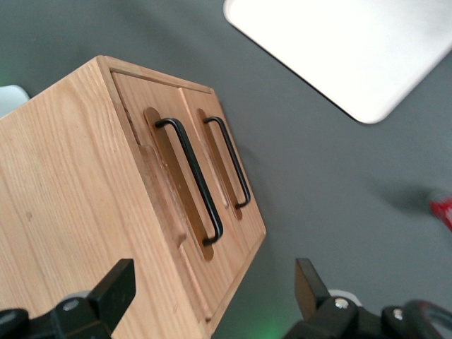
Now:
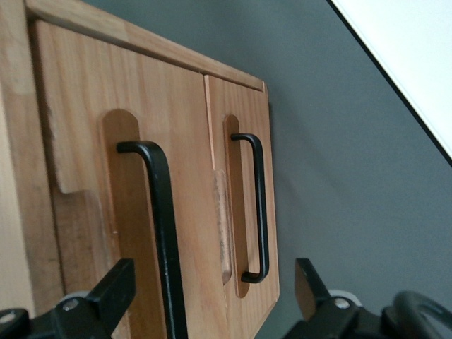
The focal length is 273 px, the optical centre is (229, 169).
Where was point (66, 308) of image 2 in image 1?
on the gripper
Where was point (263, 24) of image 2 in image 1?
[198, 49]
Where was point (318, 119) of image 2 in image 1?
[251, 99]
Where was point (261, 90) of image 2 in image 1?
[211, 93]
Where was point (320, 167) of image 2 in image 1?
[262, 129]
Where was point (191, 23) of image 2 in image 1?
[147, 60]
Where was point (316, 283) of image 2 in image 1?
on the gripper
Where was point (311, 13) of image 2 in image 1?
[227, 35]
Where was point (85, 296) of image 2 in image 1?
on the gripper
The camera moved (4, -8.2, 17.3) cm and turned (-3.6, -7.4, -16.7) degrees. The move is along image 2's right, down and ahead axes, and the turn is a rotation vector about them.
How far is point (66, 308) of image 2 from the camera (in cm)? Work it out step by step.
Same point in image 1: it moves with the camera, so can't triangulate
Estimated depth ≈ 9.5 cm
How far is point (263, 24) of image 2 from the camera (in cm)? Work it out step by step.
Same point in image 1: (198, 49)
Lens distortion: small
With the camera's turn undone = (198, 49) rotated by (3.6, 7.4, 16.7) degrees = (272, 29)
Disparity in x = 272 − 263 = 9 px, too small to triangulate
Estimated depth ≈ 38.9 cm
